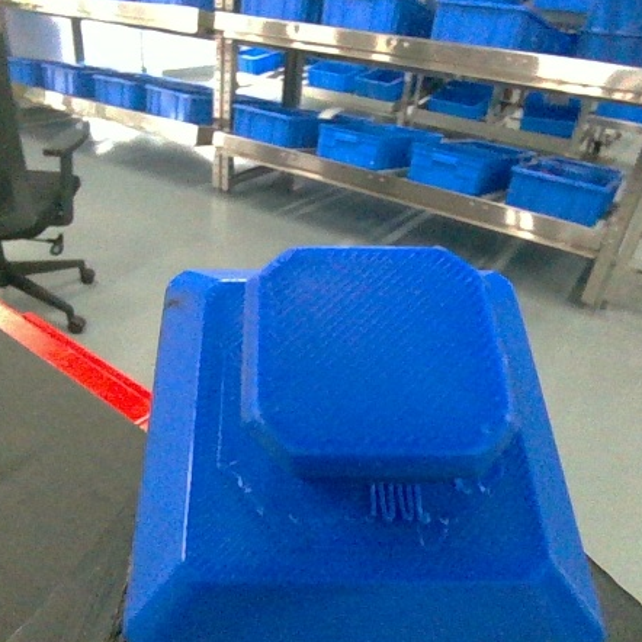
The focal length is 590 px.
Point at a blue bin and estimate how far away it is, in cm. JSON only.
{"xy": [503, 26], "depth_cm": 215.1}
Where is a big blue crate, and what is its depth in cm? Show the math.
Location: (571, 198)
Endpoints: (512, 177), (611, 200)
Apparent span = sqrt((611 - 512)**2 + (200 - 177)**2) = 102 px
Physical span ~ 37.1 cm
Depth = focal length * physical span / apparent span = 590 * 37.1 / 102 = 214.6 cm
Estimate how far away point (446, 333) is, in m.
0.066
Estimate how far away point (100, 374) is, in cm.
55.8
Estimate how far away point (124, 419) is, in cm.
49.8
